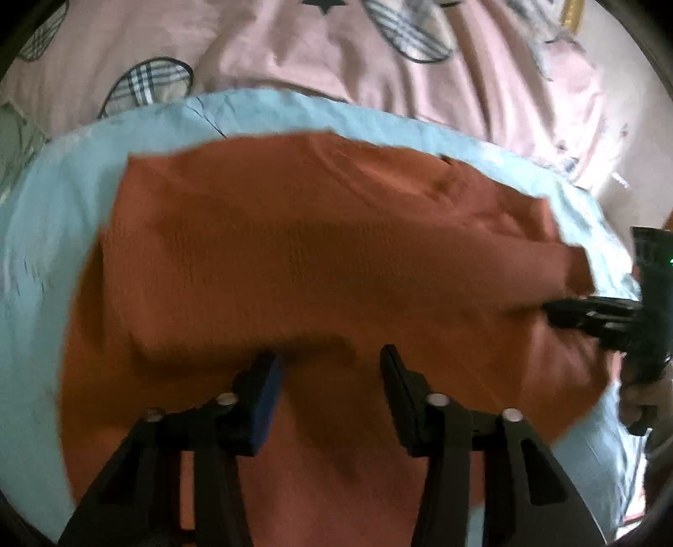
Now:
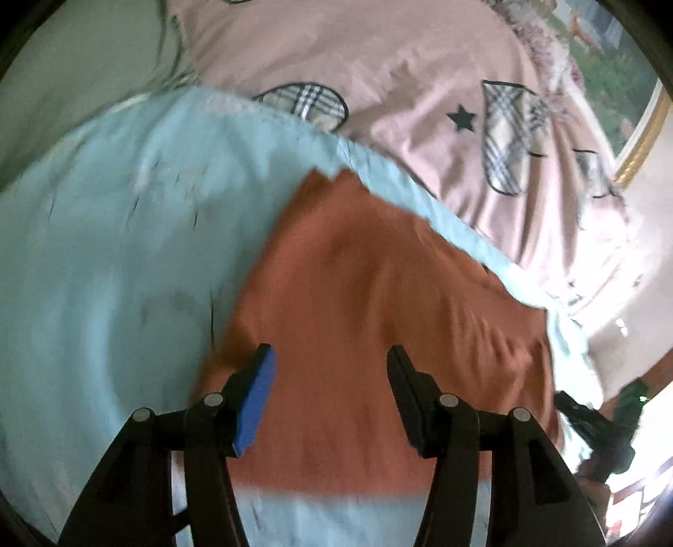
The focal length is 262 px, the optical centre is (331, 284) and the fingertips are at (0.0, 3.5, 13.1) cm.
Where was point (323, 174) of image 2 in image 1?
[150, 155]
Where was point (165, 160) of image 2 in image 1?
[16, 247]
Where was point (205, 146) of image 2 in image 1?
[43, 208]
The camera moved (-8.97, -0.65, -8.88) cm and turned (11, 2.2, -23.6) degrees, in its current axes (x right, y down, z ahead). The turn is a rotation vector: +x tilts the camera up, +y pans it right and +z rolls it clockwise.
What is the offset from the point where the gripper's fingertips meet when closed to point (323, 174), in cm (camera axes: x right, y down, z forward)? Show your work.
Match in image 1: (150, 155)
Lens distortion: too large to triangulate
Depth ≈ 25.6 cm
Right of the camera ≈ -0.8 cm
Down from the camera ≈ -11.5 cm
From the fingertips = (right, down, depth) − fingertips = (-0.8, -11.5, 25.6) − (0.0, 3.5, 13.1) = (-0.8, -15.0, 12.5) cm
Between the fingers? no
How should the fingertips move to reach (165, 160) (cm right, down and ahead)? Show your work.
Match in image 1: (16, 247)
Lens distortion: too large to triangulate
Depth ≈ 18.4 cm
Right of the camera ≈ -15.2 cm
Down from the camera ≈ -11.4 cm
From the fingertips = (right, down, depth) − fingertips = (-15.2, -11.4, 18.4) − (0.0, 3.5, 13.1) = (-15.2, -14.9, 5.3) cm
Between the fingers? no
